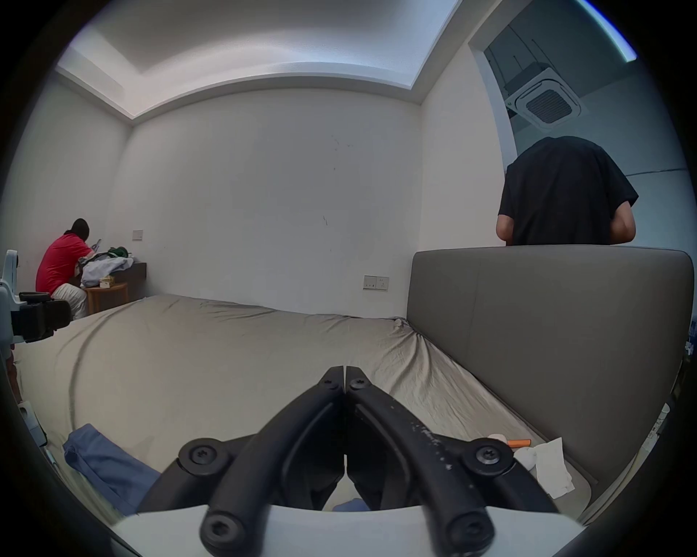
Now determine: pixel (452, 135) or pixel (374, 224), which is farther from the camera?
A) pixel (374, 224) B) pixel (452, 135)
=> A)
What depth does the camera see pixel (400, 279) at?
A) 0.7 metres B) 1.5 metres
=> B)
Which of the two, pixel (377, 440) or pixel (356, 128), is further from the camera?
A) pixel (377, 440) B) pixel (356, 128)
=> B)
